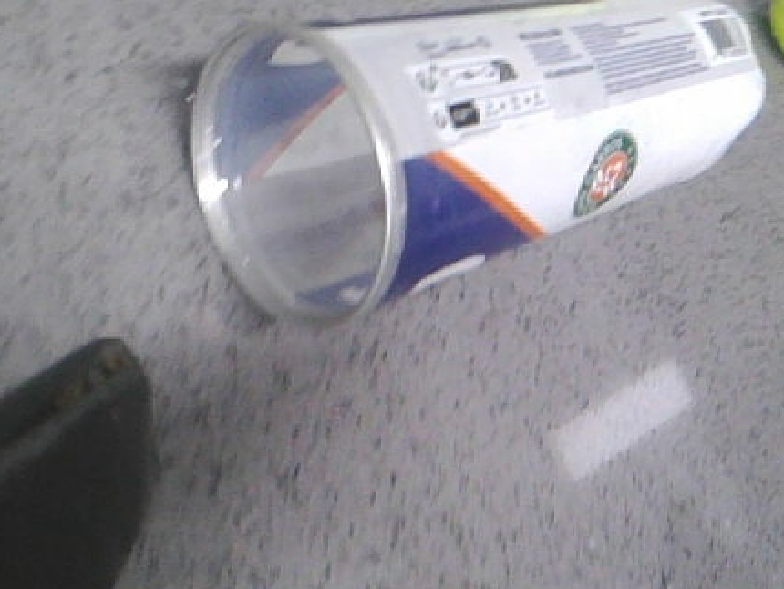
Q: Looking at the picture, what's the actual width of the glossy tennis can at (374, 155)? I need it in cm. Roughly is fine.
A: 7cm or so.
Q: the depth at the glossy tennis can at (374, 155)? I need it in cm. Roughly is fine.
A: Somewhere near 19cm.
